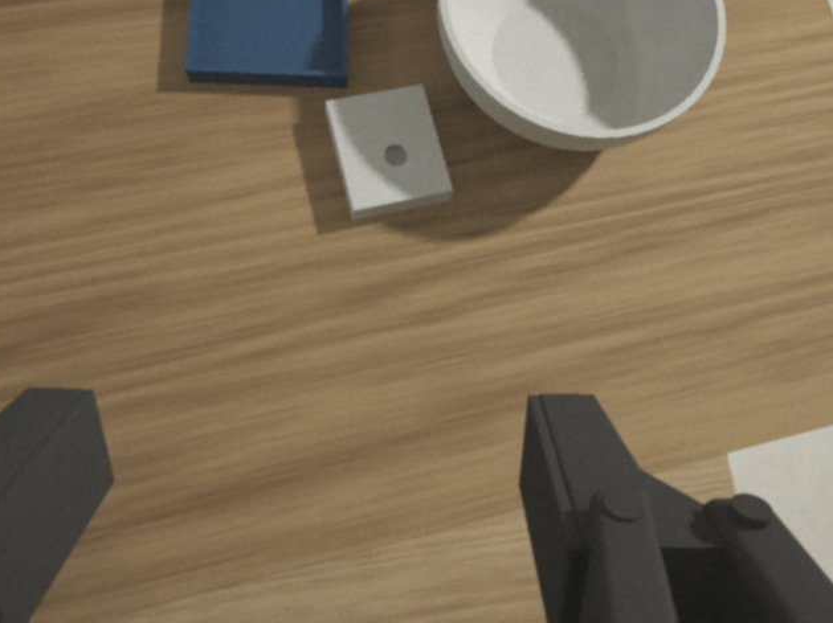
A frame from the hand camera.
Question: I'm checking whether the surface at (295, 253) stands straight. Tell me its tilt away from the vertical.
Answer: 90°.

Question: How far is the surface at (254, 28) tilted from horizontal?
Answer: 0°.

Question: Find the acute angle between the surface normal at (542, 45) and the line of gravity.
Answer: 0°.

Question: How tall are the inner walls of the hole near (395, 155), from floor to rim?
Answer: 0.7 cm.

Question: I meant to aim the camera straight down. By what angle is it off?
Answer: 14°.

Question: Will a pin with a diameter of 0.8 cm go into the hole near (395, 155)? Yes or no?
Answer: Yes.

